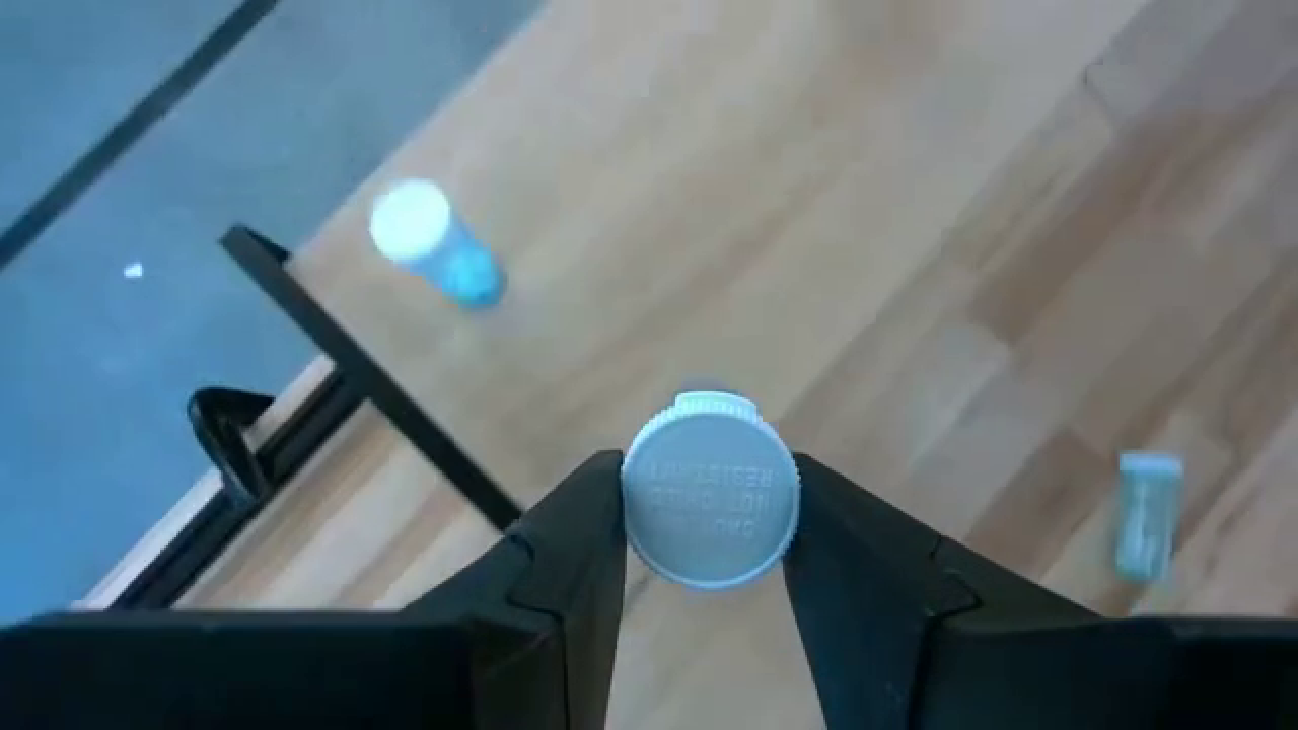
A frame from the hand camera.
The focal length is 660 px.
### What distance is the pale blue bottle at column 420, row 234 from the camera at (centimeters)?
Around 20.3 cm.

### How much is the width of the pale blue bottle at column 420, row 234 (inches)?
That'd be about 0.9 in.

